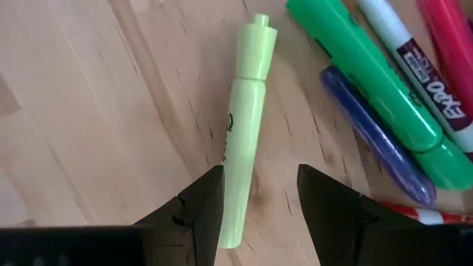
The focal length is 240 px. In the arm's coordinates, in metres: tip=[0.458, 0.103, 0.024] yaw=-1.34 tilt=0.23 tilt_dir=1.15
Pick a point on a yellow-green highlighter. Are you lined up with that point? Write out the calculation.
Yellow-green highlighter: pixel (246, 117)
Where the gripper would land: (269, 157)
Gap right in the picture ≈ -0.008 m
Gap up in the picture ≈ 0.026 m
Picture right, in the arm's axes = (cos(yaw), sin(yaw)) = (cos(-1.34), sin(-1.34)) = (0.229, -0.973)
Picture up, in the arm's axes = (-sin(yaw), cos(yaw)) = (0.973, 0.229)
Move = gap right × picture right + gap up × picture up = -0.008 × (0.229, -0.973) + 0.026 × (0.973, 0.229) = (0.023, 0.014) m
Goal = tip + move = (0.458, 0.103) + (0.023, 0.014) = (0.481, 0.117) m
Length of the move = √(0.023² + 0.014²) = 0.027 m
Lined up (within 0.02 m)? 0.027 ≥ 0.02, so no
